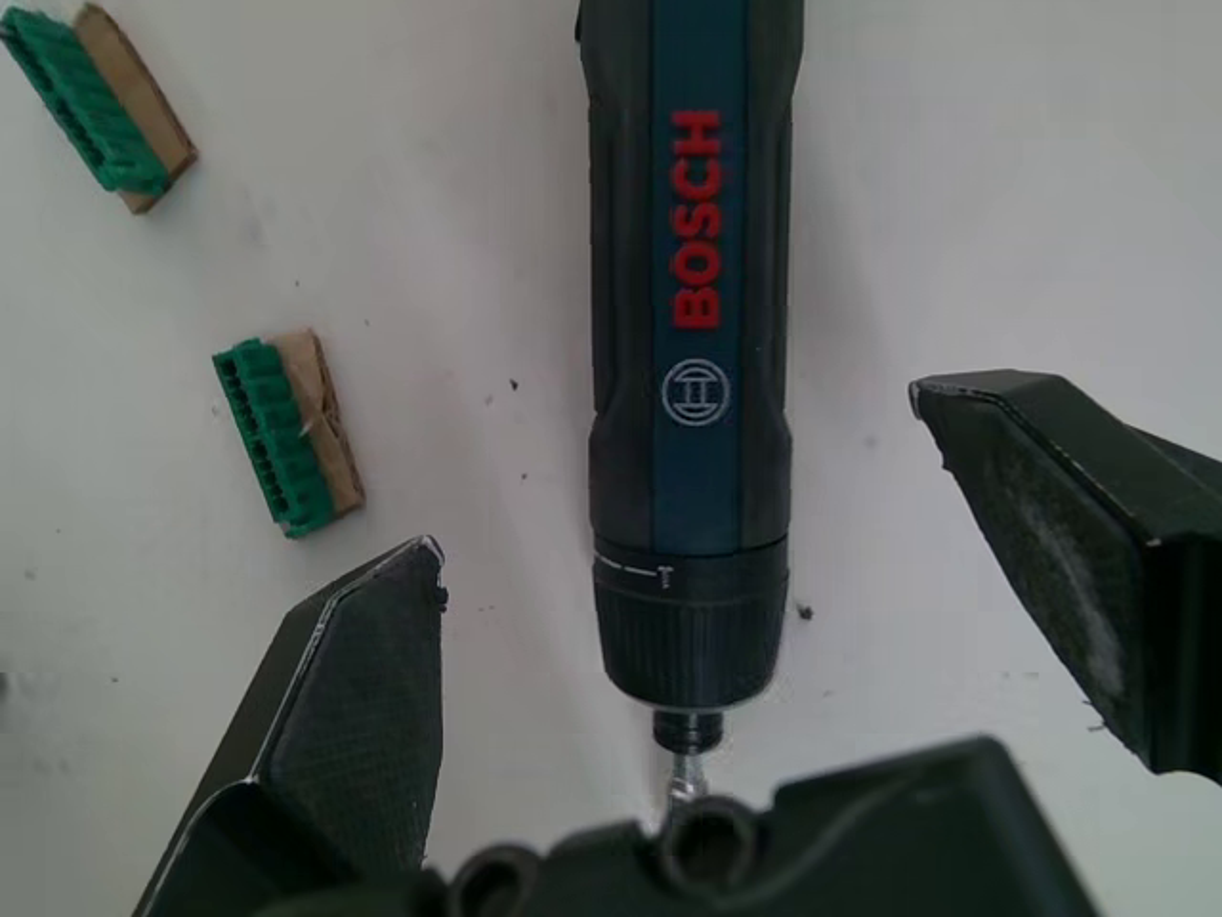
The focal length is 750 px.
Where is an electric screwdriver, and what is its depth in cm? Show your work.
Location: (690, 77)
Opposite edges: (596, 400), (783, 400)
Size in pixels = 783 - 596 = 187 px
Real size: about 3.1 cm
Distance = focal length * real size / size in pixels = 750 * 3.1 / 187 = 12.4 cm
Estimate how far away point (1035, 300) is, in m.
0.14
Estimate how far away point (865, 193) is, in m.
0.14
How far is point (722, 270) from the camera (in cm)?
11.7
